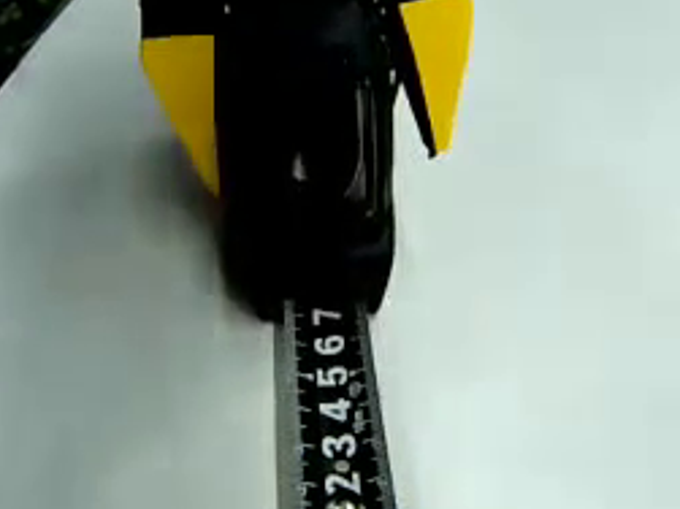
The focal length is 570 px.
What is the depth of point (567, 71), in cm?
28.0
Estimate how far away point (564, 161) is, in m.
0.227
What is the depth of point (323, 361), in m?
0.151
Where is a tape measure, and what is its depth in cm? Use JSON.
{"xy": [340, 507], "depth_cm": 12.1}
